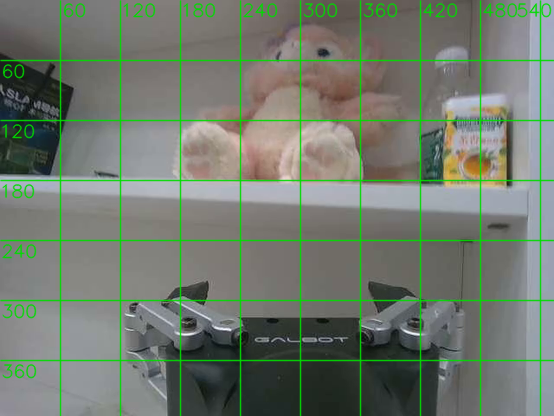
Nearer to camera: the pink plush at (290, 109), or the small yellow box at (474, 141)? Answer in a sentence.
It looks like the small yellow box is nearer.

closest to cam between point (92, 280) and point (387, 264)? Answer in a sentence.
Pretty sure it's point (387, 264).

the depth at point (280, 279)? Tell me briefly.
50.2 cm or so.

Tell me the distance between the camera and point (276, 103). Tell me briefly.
40.6 cm or so.

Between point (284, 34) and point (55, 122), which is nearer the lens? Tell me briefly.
Looks like point (284, 34).

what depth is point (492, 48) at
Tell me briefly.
About 32.9 cm from the camera.

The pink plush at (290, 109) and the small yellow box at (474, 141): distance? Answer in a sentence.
My estimate is 20.2 cm.

